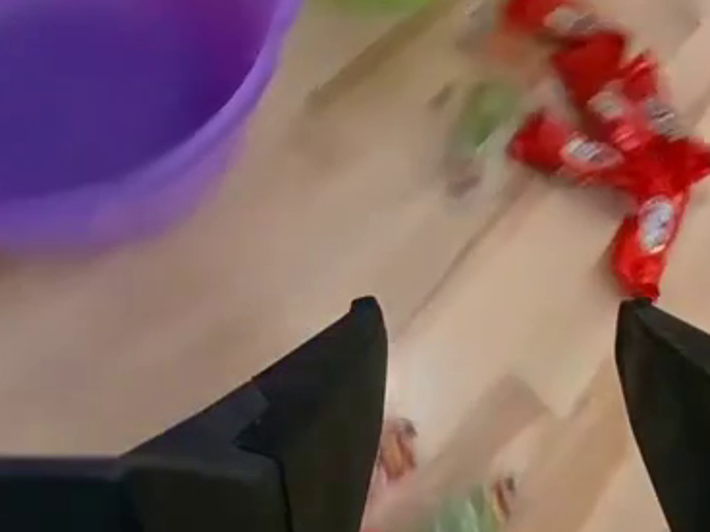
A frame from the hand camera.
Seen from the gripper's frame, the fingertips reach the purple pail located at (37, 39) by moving 19.8 cm to the left, 3.6 cm up and 19.6 cm forward.
